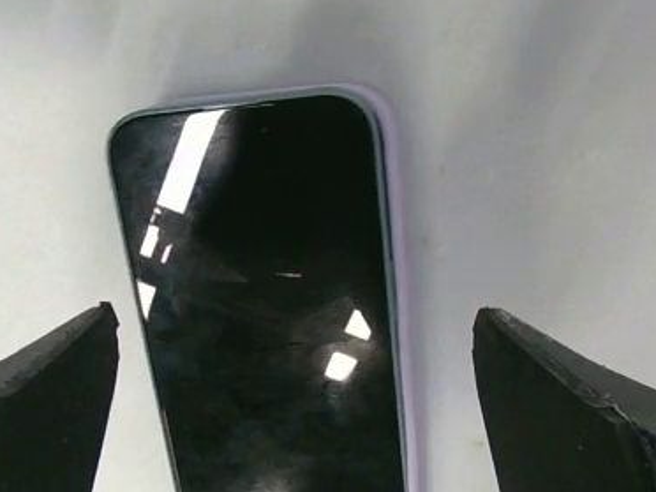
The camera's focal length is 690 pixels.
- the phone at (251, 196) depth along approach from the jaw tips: 4.1 centimetres
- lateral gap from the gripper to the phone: 1.1 centimetres to the left
